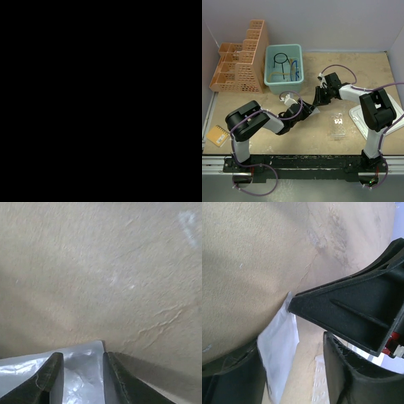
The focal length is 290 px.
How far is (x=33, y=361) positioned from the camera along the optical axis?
0.166 metres

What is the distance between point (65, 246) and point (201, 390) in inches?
3.56

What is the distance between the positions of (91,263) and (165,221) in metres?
0.038

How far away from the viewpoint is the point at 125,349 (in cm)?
14.3

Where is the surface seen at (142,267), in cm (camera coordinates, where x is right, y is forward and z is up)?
(1.7, 12.4, 1.5)

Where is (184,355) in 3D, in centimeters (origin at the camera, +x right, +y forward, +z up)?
(3.7, 13.0, -2.3)

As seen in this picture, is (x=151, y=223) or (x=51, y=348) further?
(x=51, y=348)

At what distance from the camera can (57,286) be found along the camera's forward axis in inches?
5.86

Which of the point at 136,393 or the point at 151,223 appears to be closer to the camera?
the point at 136,393

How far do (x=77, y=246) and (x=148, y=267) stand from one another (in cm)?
3.5

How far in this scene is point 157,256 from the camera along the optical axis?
120 millimetres

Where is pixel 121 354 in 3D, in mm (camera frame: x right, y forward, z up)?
(10, 145, -26)

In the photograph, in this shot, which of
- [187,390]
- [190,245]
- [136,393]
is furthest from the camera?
[187,390]

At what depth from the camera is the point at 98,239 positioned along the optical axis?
12.9 cm

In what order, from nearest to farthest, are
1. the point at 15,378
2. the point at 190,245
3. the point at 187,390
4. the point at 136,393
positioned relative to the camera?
the point at 136,393 → the point at 190,245 → the point at 187,390 → the point at 15,378

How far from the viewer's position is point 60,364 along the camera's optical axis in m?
0.122

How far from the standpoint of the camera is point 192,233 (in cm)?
11.1

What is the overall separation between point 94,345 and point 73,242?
0.173ft

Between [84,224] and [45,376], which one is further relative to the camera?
[84,224]

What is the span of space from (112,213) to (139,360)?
6.9cm

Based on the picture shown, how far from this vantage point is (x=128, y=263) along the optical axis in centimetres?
12.7

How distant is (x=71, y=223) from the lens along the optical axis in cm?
13.3
